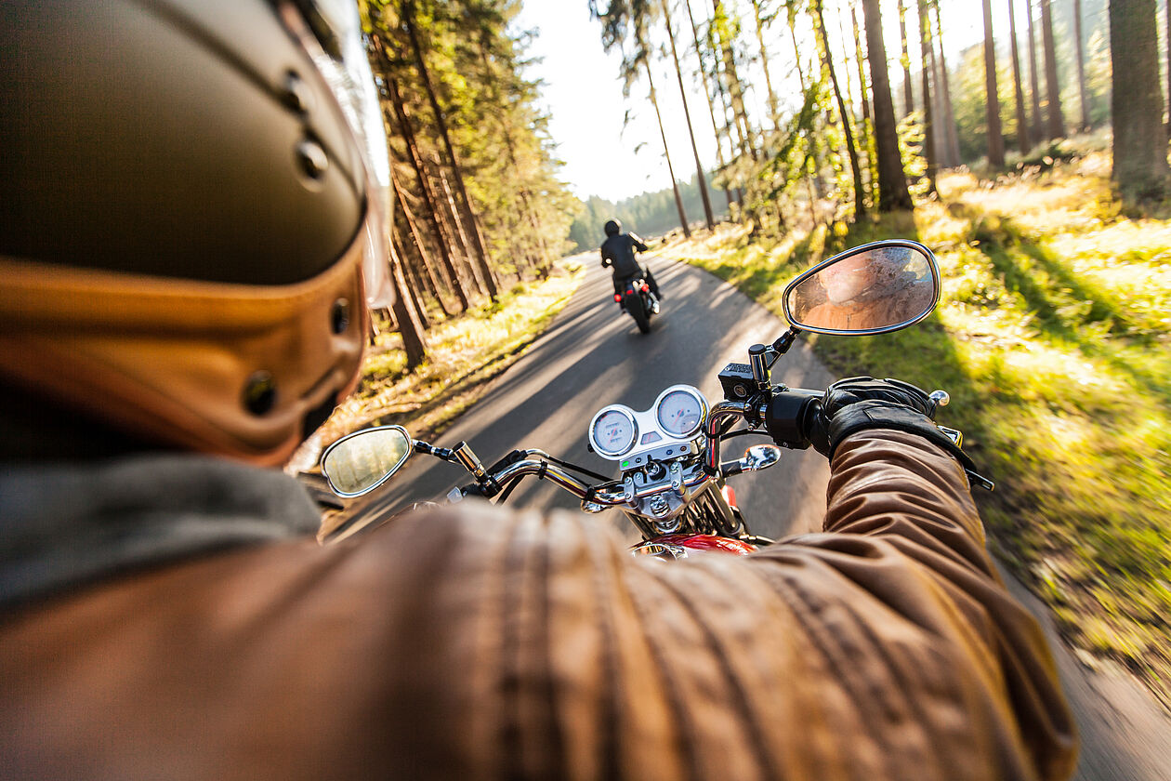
| the black leather glove @ (877, 415) depth value | 52.0 cm |
| sensor-to-mirror glass @ (865, 290) distance | 57.7 cm |
| point (1149, 650) depth | 64.5 cm |
| depth to point (401, 611) | 31.2 cm |
| point (63, 324) depth estimate | 33.4 cm |
